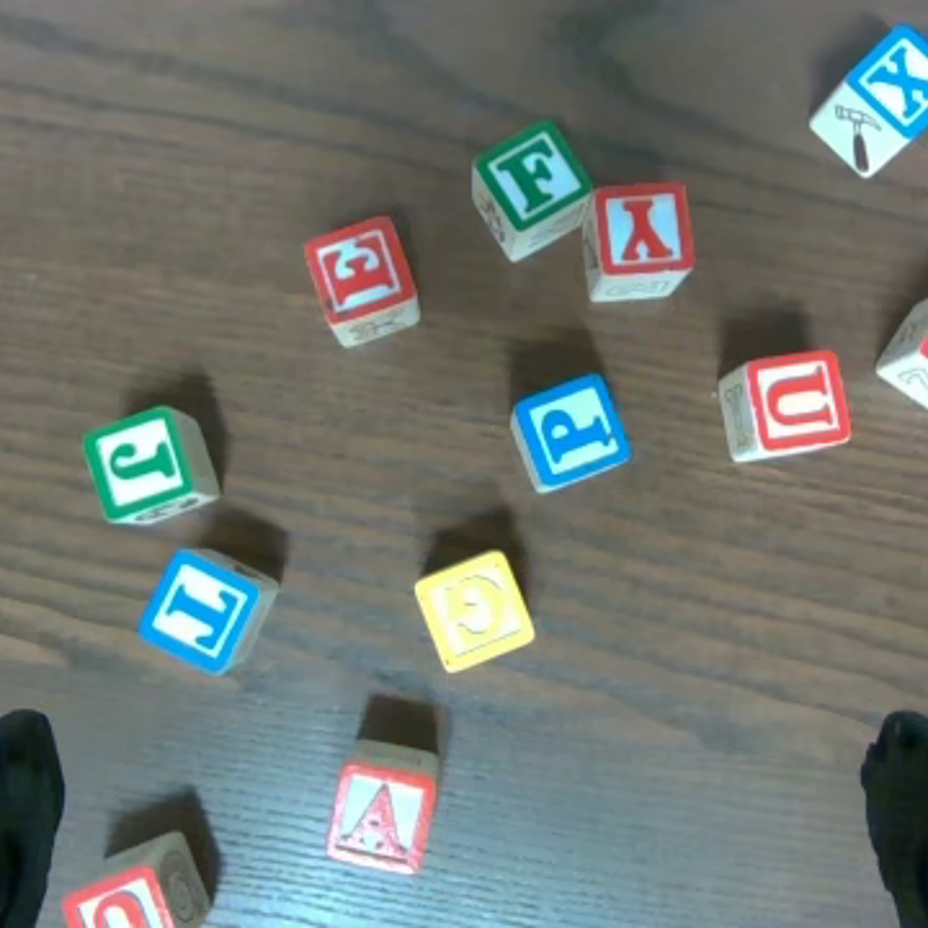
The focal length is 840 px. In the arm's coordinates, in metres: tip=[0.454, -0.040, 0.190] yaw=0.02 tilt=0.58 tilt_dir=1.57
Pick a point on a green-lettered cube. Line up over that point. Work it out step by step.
Green-lettered cube: pixel (148, 449)
Spot straight below the gripper: (442, 637)
Gap right in the picture ≈ -0.095 m
Gap up in the picture ≈ 0.058 m
Picture right, in the arm's axes = (cos(yaw), sin(yaw)) = (cos(0.02), sin(0.02)) = (1.000, 0.020)
Picture up, in the arm's axes = (-sin(yaw), cos(yaw)) = (-0.020, 1.000)
Move = gap right × picture right + gap up × picture up = -0.095 × (1.000, 0.020) + 0.058 × (-0.020, 1.000) = (-0.096, 0.056) m
Target = tip + move = (0.454, -0.040) + (-0.096, 0.056) = (0.358, 0.016) m
Distance to move = √((-0.096)² + 0.056²) = 0.111 m
Lined up already (within 0.02 m)? 0.111 ≥ 0.02, so no
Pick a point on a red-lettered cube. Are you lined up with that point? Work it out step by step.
Red-lettered cube: pixel (354, 256)
Spot straight below the gripper: (442, 637)
Gap right in the picture ≈ -0.031 m
Gap up in the picture ≈ 0.122 m
Picture right, in the arm's axes = (cos(yaw), sin(yaw)) = (cos(0.02), sin(0.02)) = (1.000, 0.020)
Picture up, in the arm's axes = (-sin(yaw), cos(yaw)) = (-0.020, 1.000)
Move = gap right × picture right + gap up × picture up = -0.031 × (1.000, 0.020) + 0.122 × (-0.020, 1.000) = (-0.033, 0.121) m
Target = tip + move = (0.454, -0.040) + (-0.033, 0.121) = (0.421, 0.081) m
Distance to move = √((-0.033)² + 0.121²) = 0.125 m
Lined up (within 0.02 m)? 0.125 ≥ 0.02, so no
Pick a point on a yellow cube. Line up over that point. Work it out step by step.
Yellow cube: pixel (467, 594)
Spot straight below the gripper: (442, 637)
Gap right in the picture ≈ 0.007 m
Gap up in the picture ≈ 0.014 m
Picture right, in the arm's axes = (cos(yaw), sin(yaw)) = (cos(0.02), sin(0.02)) = (1.000, 0.020)
Picture up, in the arm's axes = (-sin(yaw), cos(yaw)) = (-0.020, 1.000)
Move = gap right × picture right + gap up × picture up = 0.007 × (1.000, 0.020) + 0.014 × (-0.020, 1.000) = (0.007, 0.014) m
Target = tip + move = (0.454, -0.040) + (0.007, 0.014) = (0.461, -0.026) m
Distance to move = √(0.007² + 0.014²) = 0.016 m
Lined up already (within 0.02 m)? 0.016 < 0.02, so yes
